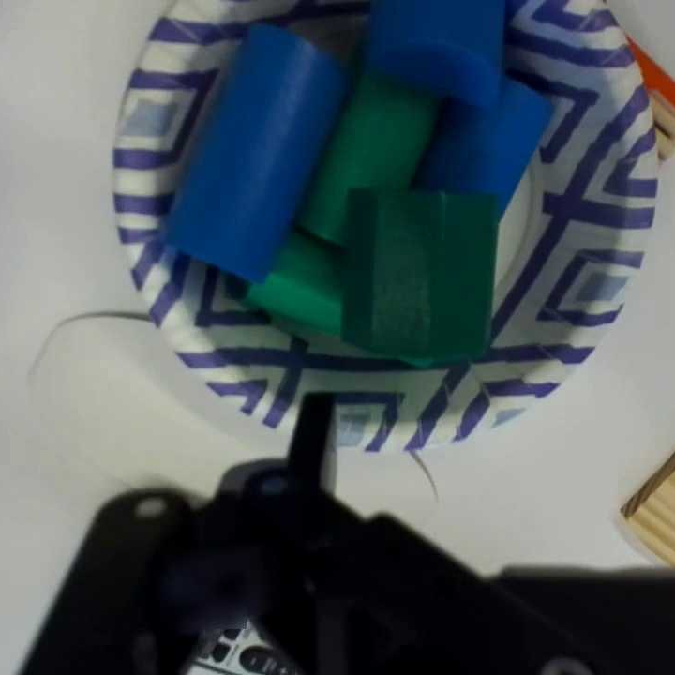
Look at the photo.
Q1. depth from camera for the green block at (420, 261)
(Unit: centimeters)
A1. 17.5 centimeters

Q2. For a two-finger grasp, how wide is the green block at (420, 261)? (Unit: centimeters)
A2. 3.9 centimeters

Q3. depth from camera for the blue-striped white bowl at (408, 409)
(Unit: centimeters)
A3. 21.5 centimeters

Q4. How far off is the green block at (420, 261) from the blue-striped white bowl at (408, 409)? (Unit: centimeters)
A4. 5.8 centimeters

